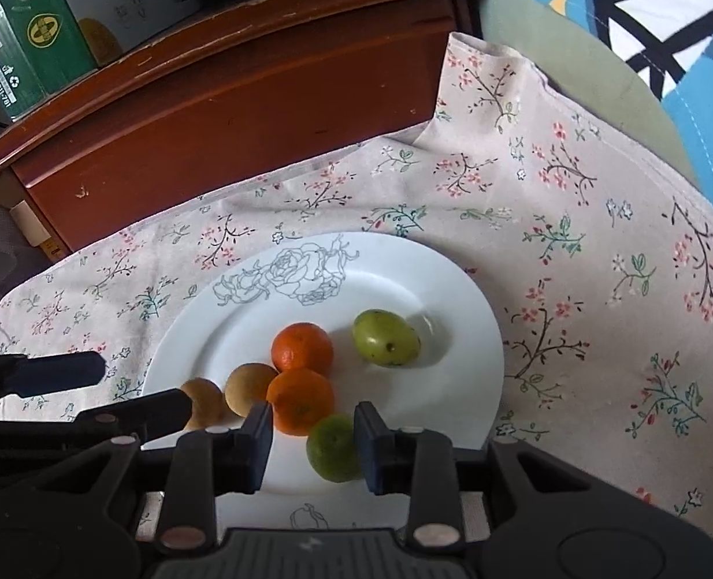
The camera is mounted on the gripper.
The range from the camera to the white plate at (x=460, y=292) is 235 mm.
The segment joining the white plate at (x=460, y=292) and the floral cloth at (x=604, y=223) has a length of 98 mm.
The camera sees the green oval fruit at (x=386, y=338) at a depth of 206 mm.
